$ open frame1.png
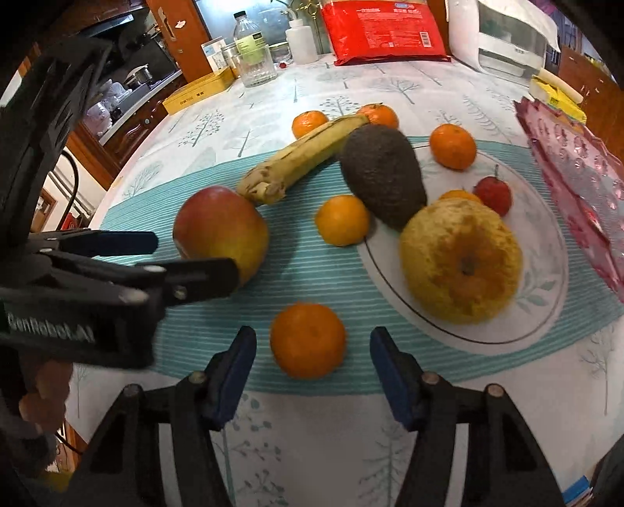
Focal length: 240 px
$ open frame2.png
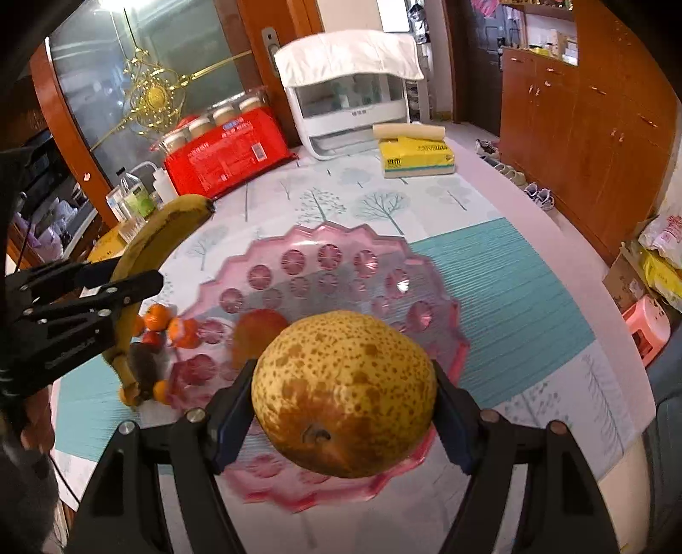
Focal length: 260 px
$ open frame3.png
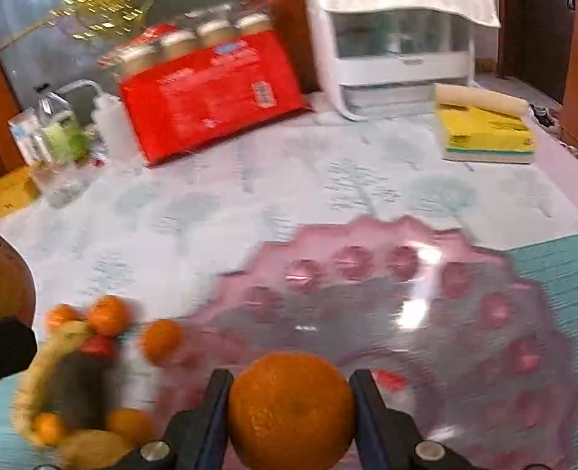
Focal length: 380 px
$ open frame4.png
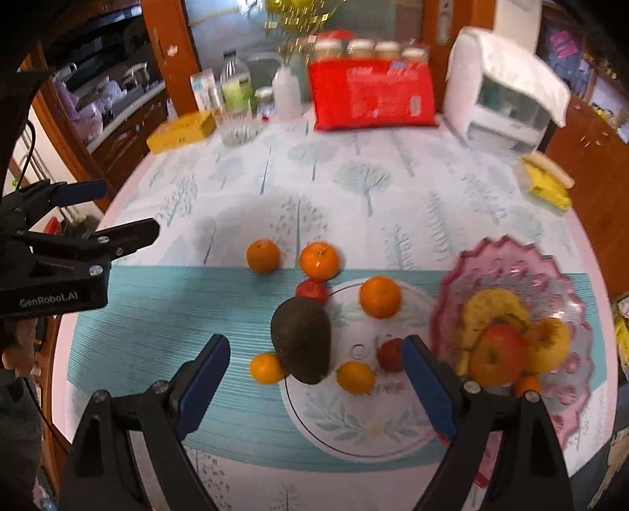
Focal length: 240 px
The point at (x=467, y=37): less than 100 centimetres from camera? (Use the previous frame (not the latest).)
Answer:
yes
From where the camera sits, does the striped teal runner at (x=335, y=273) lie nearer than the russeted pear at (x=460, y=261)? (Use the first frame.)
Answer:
no
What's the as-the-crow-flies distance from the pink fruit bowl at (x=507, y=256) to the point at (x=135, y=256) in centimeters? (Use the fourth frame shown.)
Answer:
54
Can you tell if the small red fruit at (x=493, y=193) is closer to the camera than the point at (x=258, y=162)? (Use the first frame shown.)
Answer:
yes
